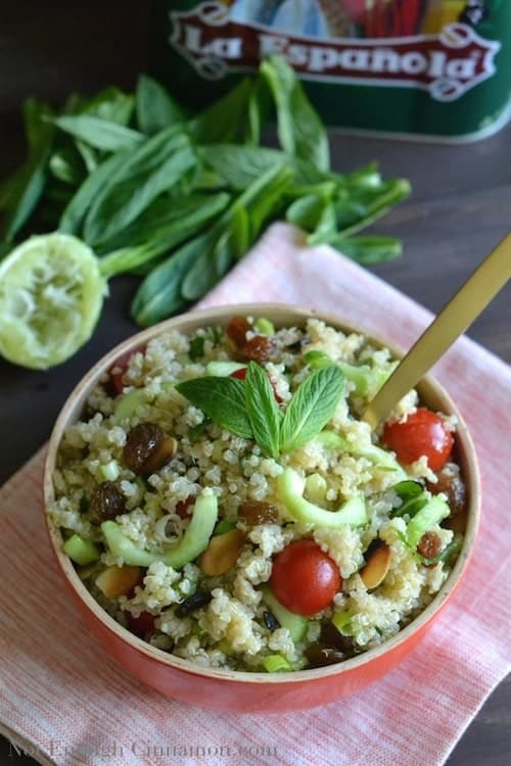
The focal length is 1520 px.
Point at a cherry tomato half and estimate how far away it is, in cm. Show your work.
Pixel: (305, 578)
Opposite edges: (292, 542), (316, 612)
Size in the image = sqrt((316 - 292)^2 + (612 - 542)^2) = 74 px
Actual size ≈ 2.4 cm
Depth = focal length * actual size / size in the image = 1520 * 2.4 / 74 = 49.3 cm
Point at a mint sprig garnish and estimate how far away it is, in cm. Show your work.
Pixel: (264, 409)
Opposite edges: (178, 390), (333, 411)
Size in the image = sqrt((333 - 178)^2 + (411 - 390)^2) = 156 px
Actual size ≈ 5.3 cm
Depth = focal length * actual size / size in the image = 1520 * 5.3 / 156 = 51.6 cm
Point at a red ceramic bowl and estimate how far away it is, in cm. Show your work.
Pixel: (237, 681)
Opposite edges: (164, 323), (305, 706)
Size in the image = sqrt((305 - 164)^2 + (706 - 323)^2) = 408 px
Actual size ≈ 13.7 cm
Depth = focal length * actual size / size in the image = 1520 * 13.7 / 408 = 51.0 cm
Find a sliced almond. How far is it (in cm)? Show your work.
Pixel: (376, 566)
Opposite edges: (367, 588), (385, 542)
Size in the image = sqrt((385 - 367)^2 + (588 - 542)^2) = 49 px
Actual size ≈ 1.7 cm
Depth = focal length * actual size / size in the image = 1520 * 1.7 / 49 = 52.7 cm
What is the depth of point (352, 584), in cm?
50.6
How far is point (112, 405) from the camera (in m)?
0.559
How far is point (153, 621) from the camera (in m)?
0.510
